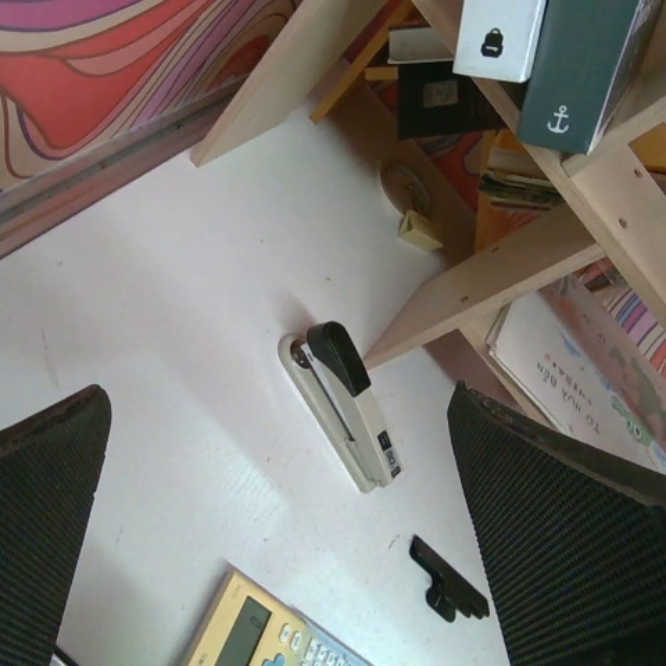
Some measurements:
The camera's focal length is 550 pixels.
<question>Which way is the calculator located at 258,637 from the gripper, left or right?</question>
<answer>left</answer>
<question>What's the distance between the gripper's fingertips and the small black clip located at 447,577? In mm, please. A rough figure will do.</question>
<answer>414</answer>
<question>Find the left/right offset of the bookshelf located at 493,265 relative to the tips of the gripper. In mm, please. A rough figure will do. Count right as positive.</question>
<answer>+189</answer>
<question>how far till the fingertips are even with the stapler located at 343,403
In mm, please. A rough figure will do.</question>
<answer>162</answer>
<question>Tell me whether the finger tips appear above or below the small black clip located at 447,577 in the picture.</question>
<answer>above</answer>
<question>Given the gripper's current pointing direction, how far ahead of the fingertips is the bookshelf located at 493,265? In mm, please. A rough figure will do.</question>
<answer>274</answer>
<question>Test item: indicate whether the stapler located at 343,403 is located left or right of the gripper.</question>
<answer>right</answer>
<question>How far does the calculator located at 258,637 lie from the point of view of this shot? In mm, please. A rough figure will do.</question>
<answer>360</answer>
